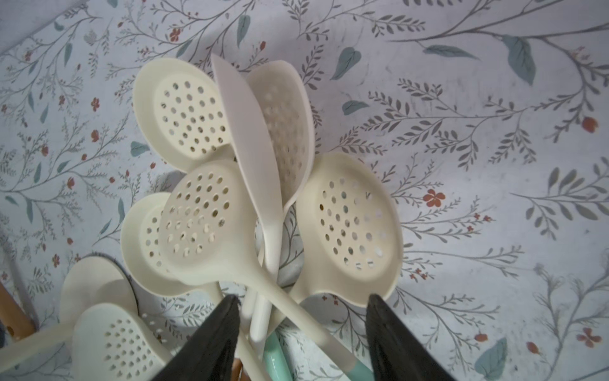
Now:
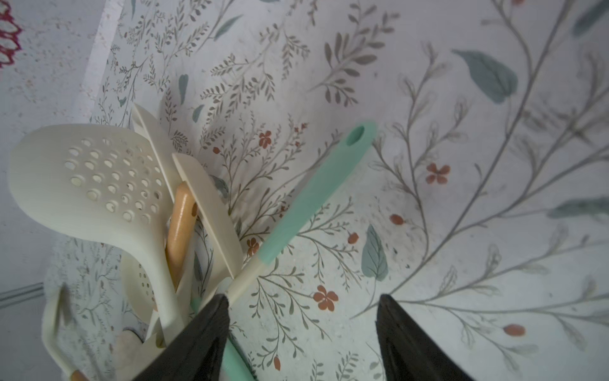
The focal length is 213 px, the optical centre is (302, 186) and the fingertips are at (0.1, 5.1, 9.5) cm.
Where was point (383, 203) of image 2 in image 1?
[528, 329]
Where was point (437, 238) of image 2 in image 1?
[558, 378]
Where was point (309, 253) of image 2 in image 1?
[426, 323]
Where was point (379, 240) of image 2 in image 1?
[506, 352]
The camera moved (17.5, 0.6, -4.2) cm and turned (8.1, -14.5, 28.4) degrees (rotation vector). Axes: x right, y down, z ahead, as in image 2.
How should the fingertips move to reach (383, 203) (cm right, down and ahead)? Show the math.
In image 1: (528, 329)
Lens distortion: small
With the camera's turn undone = (528, 329) rotated by (-8.1, 14.5, -28.4) degrees = (818, 235)
Shift in x = 818 - 383 = 435 px
Pixels from centre = 818 - 302 = 516 px
Depth = (focal length · move right - pixels from centre · move ahead) / shift = (213 · 17.5 - 516 · (-4.2)) / 435 = (3727.5 - (-2167.2)) / 435 = 5894.7 / 435 = 13.6 cm
Right of the camera = (x - centre x) · depth / focal length = (383 - 302) · 13.6 / 213 = 5.2 cm
Down from the camera = (y - centre y) · depth / focal length = (203 - 186) · 13.6 / 213 = 1.1 cm
From the fingertips = (right, down, depth) - fingertips = (5.2, 1.1, 13.6) - (0.1, 5.1, 9.5) = (5.1, -4.0, 4.1) cm
Is that point where the fingertips would close? no
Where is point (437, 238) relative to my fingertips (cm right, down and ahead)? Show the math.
In image 1: (558, 378)
Lens distortion: small
With the camera's turn undone = (558, 378) rotated by (-8.1, 14.5, -28.4) degrees = (977, 294)
Shift in x = 977 - 437 = 540 px
Pixels from centre = 977 - 302 = 675 px
Depth = (focal length · move right - pixels from centre · move ahead) / shift = (213 · 17.5 - 675 · (-4.2)) / 540 = (3727.5 - (-2835)) / 540 = 6562.5 / 540 = 12.2 cm
Right of the camera ≈ 7.8 cm
Down from the camera ≈ 2.8 cm
From the fingertips = (right, down, depth) - fingertips = (7.8, 2.8, 12.2) - (0.1, 5.1, 9.5) = (7.7, -2.3, 2.7) cm
Is that point where the fingertips would close? no
